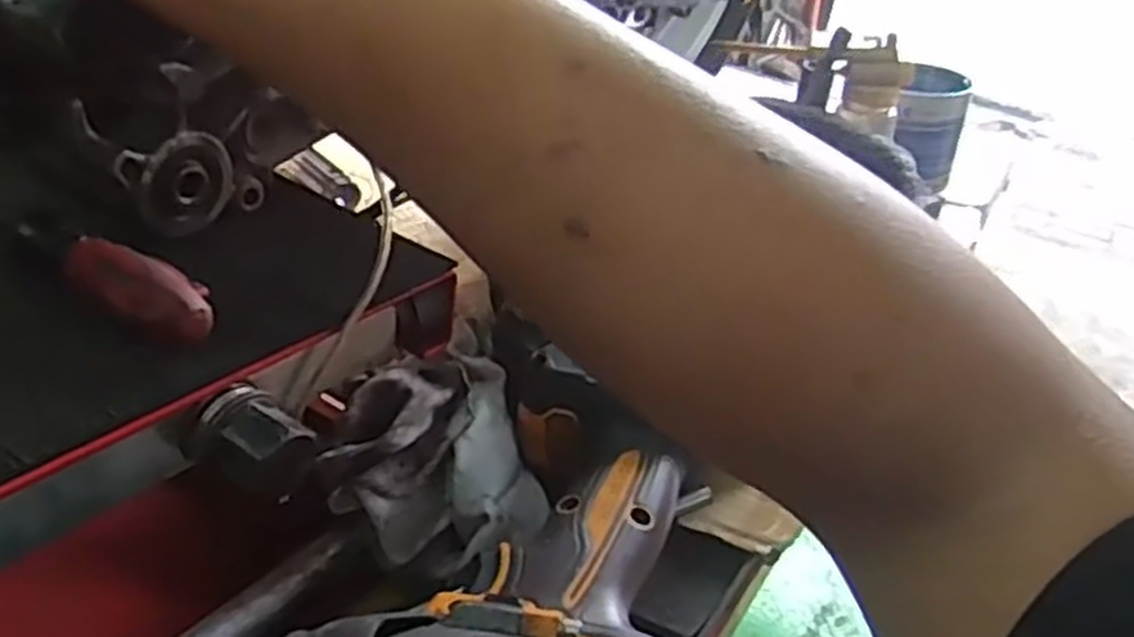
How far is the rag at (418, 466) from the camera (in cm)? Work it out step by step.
Endpoints: (389, 363), (460, 570)
Actual size: about 9.9 cm
Size in pixels = sqrt((460 - 389)^2 + (570 - 363)^2) = 219 px
Focal length: about 940 px
Distance = focal length * actual size / size in pixels = 940 * 9.9 / 219 = 42.5 cm
